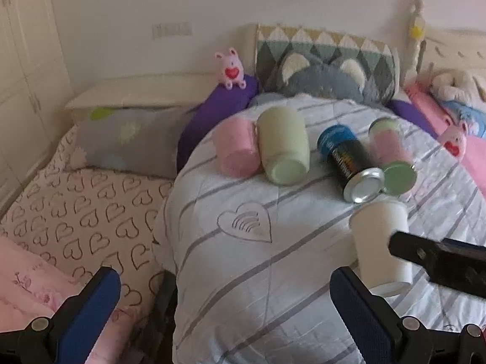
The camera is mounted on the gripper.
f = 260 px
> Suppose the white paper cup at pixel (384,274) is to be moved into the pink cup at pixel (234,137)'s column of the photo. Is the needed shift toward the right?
No.
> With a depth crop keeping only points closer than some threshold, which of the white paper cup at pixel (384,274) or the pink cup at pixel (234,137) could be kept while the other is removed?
The white paper cup.
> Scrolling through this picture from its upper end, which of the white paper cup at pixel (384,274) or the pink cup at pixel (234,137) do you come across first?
The pink cup.
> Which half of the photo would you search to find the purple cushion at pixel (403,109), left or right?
Right.
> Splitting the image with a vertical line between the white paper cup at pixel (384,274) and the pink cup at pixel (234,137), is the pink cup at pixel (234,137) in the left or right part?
Left.
